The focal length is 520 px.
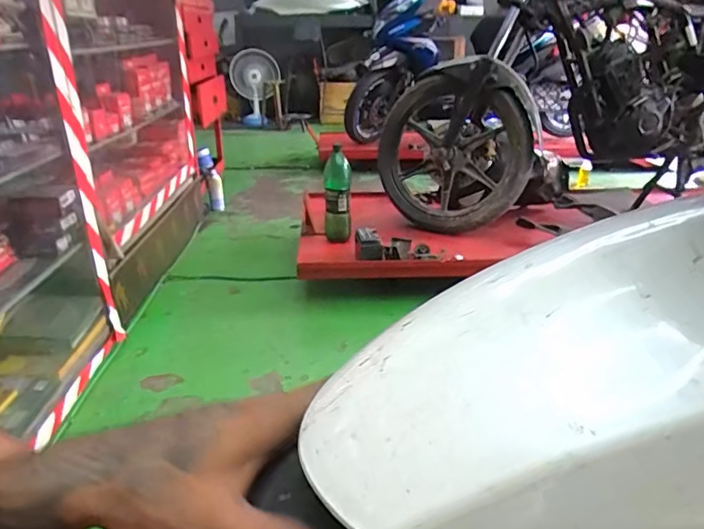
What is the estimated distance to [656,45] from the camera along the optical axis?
5.248 ft

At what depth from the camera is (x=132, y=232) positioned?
164.3 centimetres

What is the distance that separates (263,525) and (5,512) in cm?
12.2

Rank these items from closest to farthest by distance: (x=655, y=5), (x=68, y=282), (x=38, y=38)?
(x=38, y=38), (x=68, y=282), (x=655, y=5)

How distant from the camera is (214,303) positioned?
1674 millimetres

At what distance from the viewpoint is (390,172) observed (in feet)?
5.992

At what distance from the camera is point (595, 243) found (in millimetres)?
231

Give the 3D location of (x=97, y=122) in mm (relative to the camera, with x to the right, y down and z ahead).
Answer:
(-685, -383, 1403)

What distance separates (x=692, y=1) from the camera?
1558mm

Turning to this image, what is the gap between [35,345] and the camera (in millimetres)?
1205

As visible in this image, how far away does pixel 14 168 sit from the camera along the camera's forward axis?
3.359ft

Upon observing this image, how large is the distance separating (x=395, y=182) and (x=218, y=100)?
108.4 centimetres

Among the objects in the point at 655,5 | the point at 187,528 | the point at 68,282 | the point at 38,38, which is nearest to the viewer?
the point at 187,528

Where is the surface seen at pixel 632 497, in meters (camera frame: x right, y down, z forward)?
(0.087, 0.073, 0.163)

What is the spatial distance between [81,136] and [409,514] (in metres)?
1.323

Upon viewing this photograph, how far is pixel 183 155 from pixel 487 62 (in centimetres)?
119.5

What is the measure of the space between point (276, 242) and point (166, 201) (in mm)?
487

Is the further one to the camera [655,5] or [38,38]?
[655,5]

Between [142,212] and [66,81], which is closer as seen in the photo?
[66,81]

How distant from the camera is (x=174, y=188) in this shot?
6.419 ft

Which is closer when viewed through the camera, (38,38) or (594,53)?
(38,38)

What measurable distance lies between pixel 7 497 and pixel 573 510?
243mm

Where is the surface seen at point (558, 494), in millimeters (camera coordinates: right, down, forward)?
(66, 73, 166)
